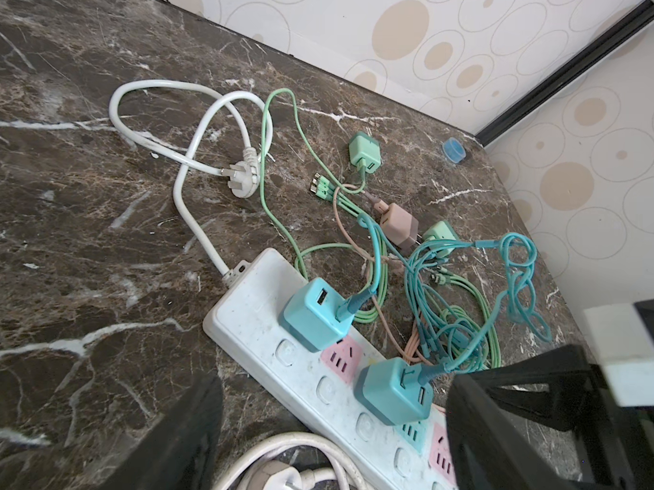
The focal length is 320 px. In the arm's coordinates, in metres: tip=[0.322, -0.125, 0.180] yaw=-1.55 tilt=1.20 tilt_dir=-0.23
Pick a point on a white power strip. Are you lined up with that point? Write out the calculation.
White power strip: pixel (306, 382)
Going straight down, the gripper lands at: (182, 443)
Error right in the image ≈ 0.073 m
Error up in the image ≈ 0.036 m
Image right, in the arm's axes = (cos(yaw), sin(yaw)) = (cos(-1.55), sin(-1.55)) = (0.021, -1.000)
Image up, in the arm's axes = (-sin(yaw), cos(yaw)) = (1.000, 0.021)
Move = error right · image right + error up · image up = 0.073 · (0.021, -1.000) + 0.036 · (1.000, 0.021) = (0.038, -0.072) m
Goal = tip + move = (0.322, -0.125) + (0.038, -0.072) = (0.360, -0.197) m
Distance to move = √(0.038² + (-0.072)²) = 0.081 m
Lined up (within 0.02 m)? 0.081 ≥ 0.02, so no
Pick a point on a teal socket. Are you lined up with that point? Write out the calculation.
Teal socket: pixel (364, 146)
Going straight down, the gripper lands at: (182, 443)
Error right in the image ≈ 0.147 m
Error up in the image ≈ 0.322 m
Image right, in the arm's axes = (cos(yaw), sin(yaw)) = (cos(-1.55), sin(-1.55)) = (0.021, -1.000)
Image up, in the arm's axes = (-sin(yaw), cos(yaw)) = (1.000, 0.021)
Move = error right · image right + error up · image up = 0.147 · (0.021, -1.000) + 0.322 · (1.000, 0.021) = (0.325, -0.140) m
Goal = tip + move = (0.322, -0.125) + (0.325, -0.140) = (0.647, -0.265) m
Distance to move = √(0.325² + (-0.140)²) = 0.354 m
Lined up (within 0.02 m)? 0.354 ≥ 0.02, so no
